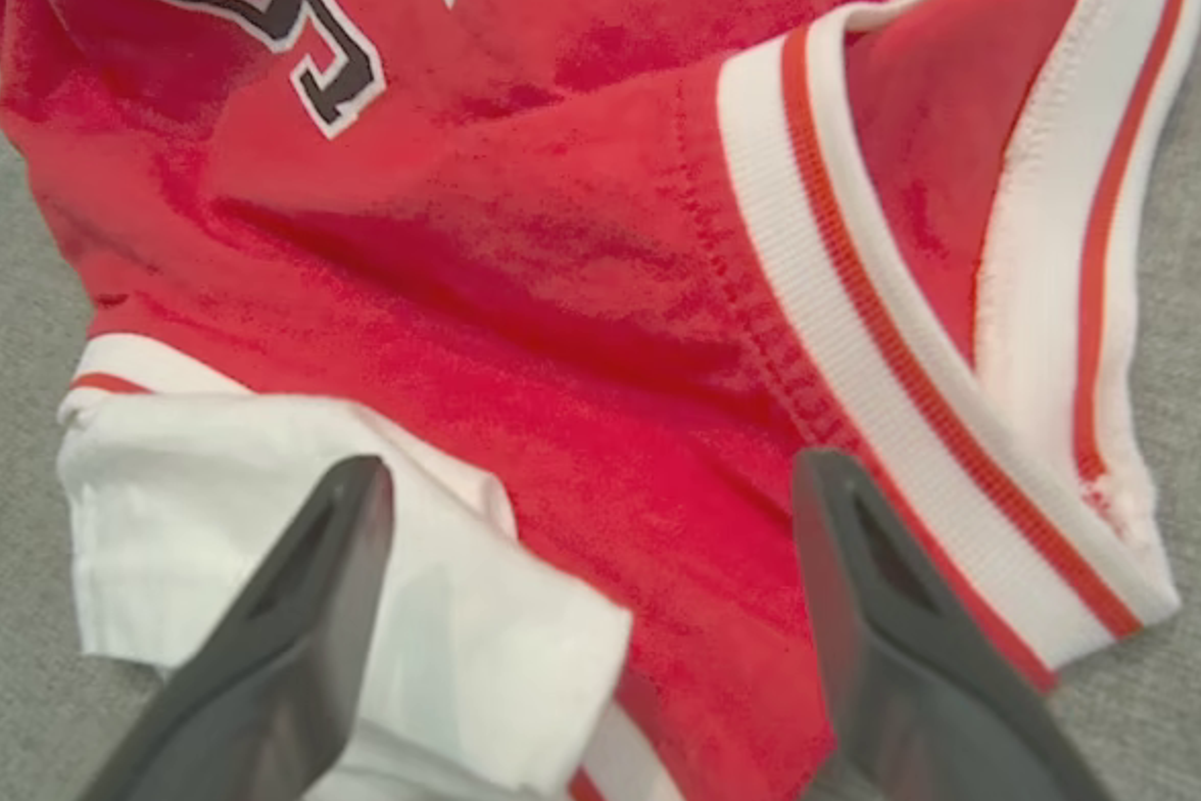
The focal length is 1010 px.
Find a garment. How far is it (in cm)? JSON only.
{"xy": [587, 103], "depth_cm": 14.8}
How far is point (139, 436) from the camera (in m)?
0.166
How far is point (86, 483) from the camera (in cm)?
17.4
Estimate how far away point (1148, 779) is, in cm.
12.3
